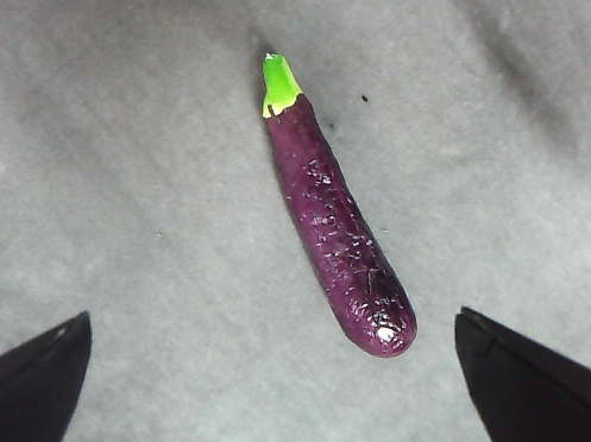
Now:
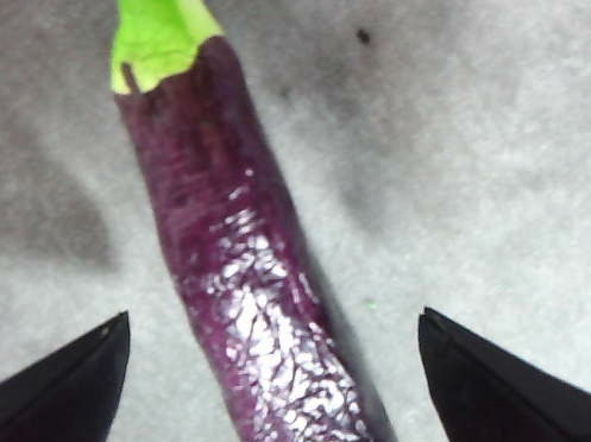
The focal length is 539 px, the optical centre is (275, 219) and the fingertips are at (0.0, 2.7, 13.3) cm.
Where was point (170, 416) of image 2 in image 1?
[283, 294]
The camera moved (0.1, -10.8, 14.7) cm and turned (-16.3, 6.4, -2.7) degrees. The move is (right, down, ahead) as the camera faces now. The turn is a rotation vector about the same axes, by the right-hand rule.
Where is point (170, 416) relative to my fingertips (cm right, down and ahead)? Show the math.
In image 1: (283, 294)
Lens distortion: small
With the camera's turn undone = (283, 294) rotated by (16.3, -6.4, 2.7) degrees = (222, 138)
Disparity in y = 138 - 416 = -278 px
Pixels from centre = 138 - 219 = -81 px
Depth = (focal length · move down - pixels from centre · move ahead) / disparity = (539 · (-10.8) - (-81) · 14.7) / (-278) = (-5821.2 - (-1190.7)) / (-278) = -4630.5 / (-278) = 16.7 cm
Right of the camera = (x - centre x) · depth / focal length = (170 - 275) · 16.7 / 539 = -3.3 cm
Down from the camera = (y - centre y) · depth / focal length = (416 - 219) · 16.7 / 539 = 6.1 cm
From the fingertips = (right, down, depth) - fingertips = (-3.3, 6.1, 16.7) - (0.0, 2.7, 13.3) = (-3.3, 3.4, 3.4) cm
Between the fingers? no
